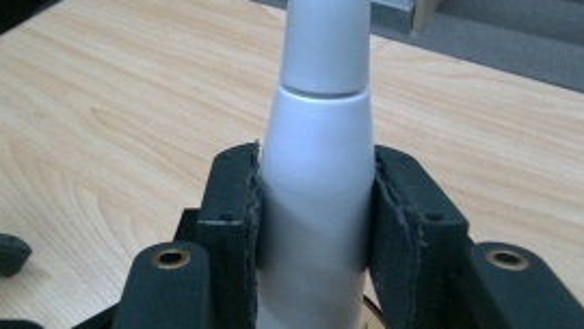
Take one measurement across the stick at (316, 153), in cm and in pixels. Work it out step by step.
True size: about 2.0 cm
Endpoints: (260, 152), (373, 155)
Apparent size = sqrt((373 - 260)^2 + (155 - 152)^2) = 113 px
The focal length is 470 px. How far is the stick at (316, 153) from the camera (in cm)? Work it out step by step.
Distance = focal length * true size / apparent size = 470 * 2.0 / 113 = 8.3 cm
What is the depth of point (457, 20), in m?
1.409
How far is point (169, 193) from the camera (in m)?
0.285
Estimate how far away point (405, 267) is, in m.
0.076
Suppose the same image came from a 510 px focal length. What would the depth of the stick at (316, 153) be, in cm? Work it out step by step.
Distance = focal length * true size / apparent size = 510 * 2.0 / 113 = 9.0 cm
